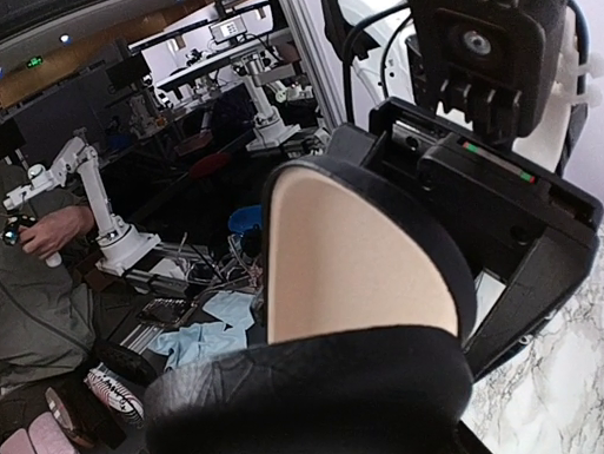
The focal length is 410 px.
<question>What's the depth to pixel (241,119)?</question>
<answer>Close to 3.640 metres.</answer>
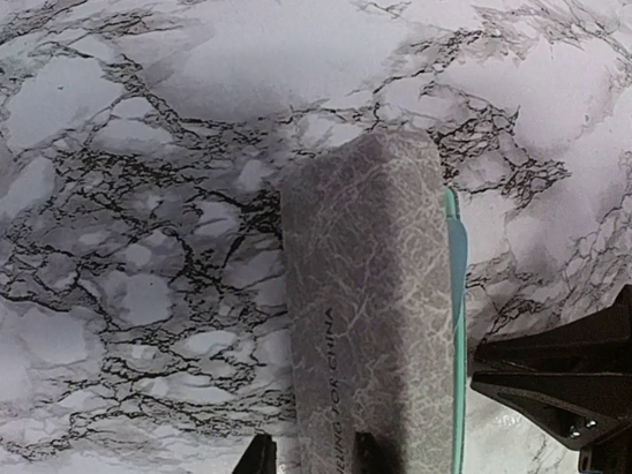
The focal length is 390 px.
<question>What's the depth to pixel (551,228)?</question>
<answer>Close to 0.208 metres.</answer>
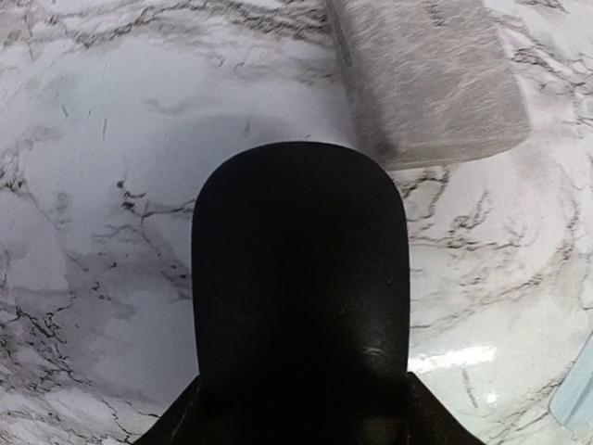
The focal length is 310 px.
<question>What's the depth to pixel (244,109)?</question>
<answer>Close to 0.125 metres.</answer>
